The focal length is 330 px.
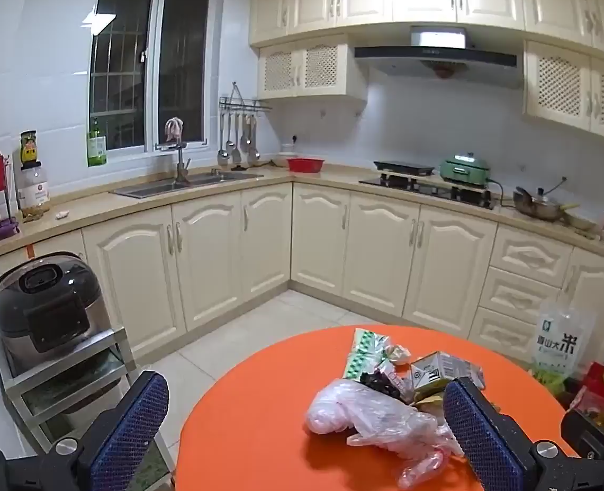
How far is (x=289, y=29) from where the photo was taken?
6.581ft

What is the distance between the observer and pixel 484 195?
163.6 cm

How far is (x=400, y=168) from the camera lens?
6.084 ft

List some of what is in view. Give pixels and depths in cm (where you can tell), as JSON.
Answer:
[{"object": "rice cooker", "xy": [44, 305], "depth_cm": 62.0}, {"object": "metal cart", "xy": [91, 390]}]

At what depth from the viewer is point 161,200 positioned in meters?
1.42

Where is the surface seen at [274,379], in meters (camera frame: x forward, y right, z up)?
(0.585, -0.052, -0.246)

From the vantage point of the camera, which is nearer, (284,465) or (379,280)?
(284,465)

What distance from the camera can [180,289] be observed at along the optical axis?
162.0 cm

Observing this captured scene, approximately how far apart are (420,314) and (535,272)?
0.73m

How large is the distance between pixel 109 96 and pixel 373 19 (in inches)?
65.25

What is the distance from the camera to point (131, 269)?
4.467 feet

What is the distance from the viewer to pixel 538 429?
427 mm

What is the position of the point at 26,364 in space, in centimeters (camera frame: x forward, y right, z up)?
(58.9, -69.5, -26.9)

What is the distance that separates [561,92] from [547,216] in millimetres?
698

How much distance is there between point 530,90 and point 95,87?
8.099 ft

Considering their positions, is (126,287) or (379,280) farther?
(379,280)

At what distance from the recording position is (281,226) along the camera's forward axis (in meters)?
2.18

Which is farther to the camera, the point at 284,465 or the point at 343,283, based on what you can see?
the point at 343,283
